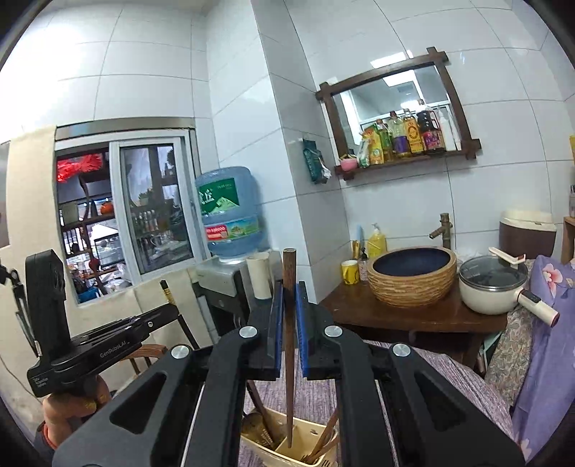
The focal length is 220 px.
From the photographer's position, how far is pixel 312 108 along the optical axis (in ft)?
3.416

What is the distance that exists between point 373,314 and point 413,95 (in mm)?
1003

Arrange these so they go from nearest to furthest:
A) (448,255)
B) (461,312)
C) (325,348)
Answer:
(325,348), (461,312), (448,255)

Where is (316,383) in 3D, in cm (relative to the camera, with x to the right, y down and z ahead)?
(7.3, 38.4, 46.3)

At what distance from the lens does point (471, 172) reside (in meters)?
0.713

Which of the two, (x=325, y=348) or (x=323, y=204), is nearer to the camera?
(x=325, y=348)

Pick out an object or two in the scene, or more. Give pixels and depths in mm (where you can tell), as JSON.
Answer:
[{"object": "purple striped cloth", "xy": [316, 395], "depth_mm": 420}, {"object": "brown wooden chopstick", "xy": [289, 266]}]

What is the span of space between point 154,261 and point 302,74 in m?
1.266

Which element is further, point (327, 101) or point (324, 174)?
point (327, 101)

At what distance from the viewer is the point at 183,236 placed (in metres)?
1.063

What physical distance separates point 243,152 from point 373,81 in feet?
2.545

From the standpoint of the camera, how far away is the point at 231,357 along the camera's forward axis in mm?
63

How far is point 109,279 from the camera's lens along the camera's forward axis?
31.56 inches

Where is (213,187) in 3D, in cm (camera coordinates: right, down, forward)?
(-30.3, -18.2, 84.8)

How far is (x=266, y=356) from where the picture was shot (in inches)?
2.72

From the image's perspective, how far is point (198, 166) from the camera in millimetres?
1089

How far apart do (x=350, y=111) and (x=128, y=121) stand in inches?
45.25

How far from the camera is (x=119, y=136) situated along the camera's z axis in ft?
2.449
